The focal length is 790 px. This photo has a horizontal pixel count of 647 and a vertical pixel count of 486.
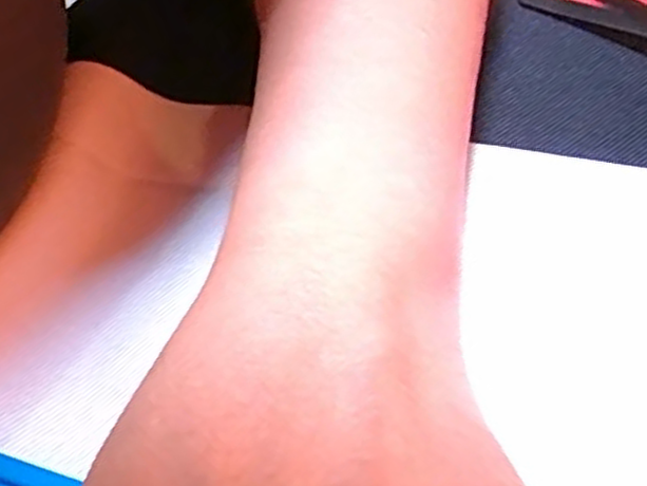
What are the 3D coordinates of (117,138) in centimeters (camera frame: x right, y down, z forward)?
(-6.2, -3.1, 23.3)

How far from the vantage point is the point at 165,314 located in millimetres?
206

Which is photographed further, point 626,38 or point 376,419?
point 626,38

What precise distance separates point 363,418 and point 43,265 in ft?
0.374

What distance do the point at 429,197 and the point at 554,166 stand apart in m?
0.079

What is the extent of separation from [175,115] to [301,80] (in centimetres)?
7.1

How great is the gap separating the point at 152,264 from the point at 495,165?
0.351 feet

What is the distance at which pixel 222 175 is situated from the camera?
0.750 feet

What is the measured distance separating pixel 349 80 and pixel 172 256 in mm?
70

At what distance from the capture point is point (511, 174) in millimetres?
245

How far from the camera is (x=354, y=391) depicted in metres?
0.137

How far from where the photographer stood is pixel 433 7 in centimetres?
20.1

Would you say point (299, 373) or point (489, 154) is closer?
point (299, 373)

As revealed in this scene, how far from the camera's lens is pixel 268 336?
0.469 ft

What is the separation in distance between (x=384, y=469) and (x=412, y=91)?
9.5cm

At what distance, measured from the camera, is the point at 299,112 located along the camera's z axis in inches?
7.04

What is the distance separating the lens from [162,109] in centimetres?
24.3

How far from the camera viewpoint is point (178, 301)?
0.684 ft

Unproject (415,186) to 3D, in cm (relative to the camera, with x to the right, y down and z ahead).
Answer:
(2.0, -1.2, 17.1)

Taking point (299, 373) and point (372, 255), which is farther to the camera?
point (372, 255)

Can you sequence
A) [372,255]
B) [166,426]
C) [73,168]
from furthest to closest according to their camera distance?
1. [73,168]
2. [372,255]
3. [166,426]

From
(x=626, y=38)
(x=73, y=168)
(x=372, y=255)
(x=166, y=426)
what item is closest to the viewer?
(x=166, y=426)

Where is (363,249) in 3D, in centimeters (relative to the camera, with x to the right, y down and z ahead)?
(0.8, 0.1, 15.8)
